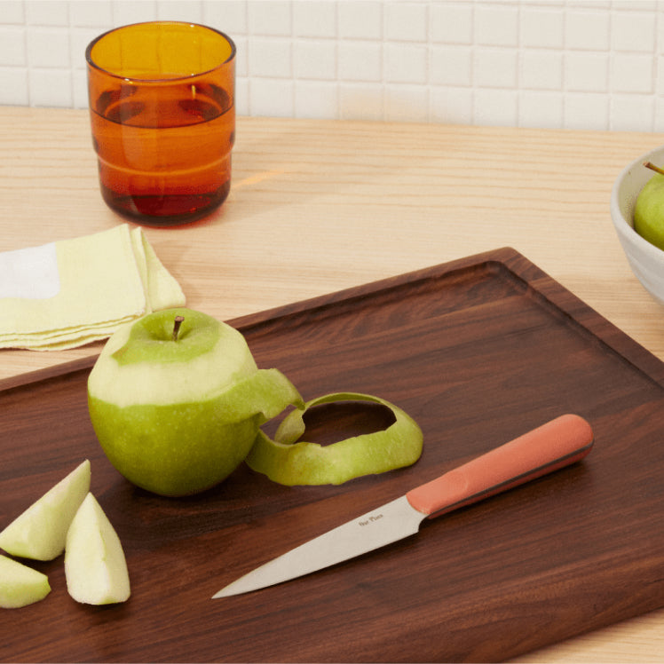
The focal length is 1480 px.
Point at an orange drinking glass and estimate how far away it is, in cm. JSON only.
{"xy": [163, 119], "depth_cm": 84.2}
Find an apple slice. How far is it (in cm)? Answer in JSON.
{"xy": [95, 557], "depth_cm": 62.4}
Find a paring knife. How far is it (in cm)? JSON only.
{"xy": [430, 501], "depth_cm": 65.6}
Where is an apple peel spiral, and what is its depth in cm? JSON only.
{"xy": [335, 454], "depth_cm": 68.8}
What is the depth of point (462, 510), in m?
0.667
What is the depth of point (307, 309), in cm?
80.0
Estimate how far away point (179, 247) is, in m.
0.879
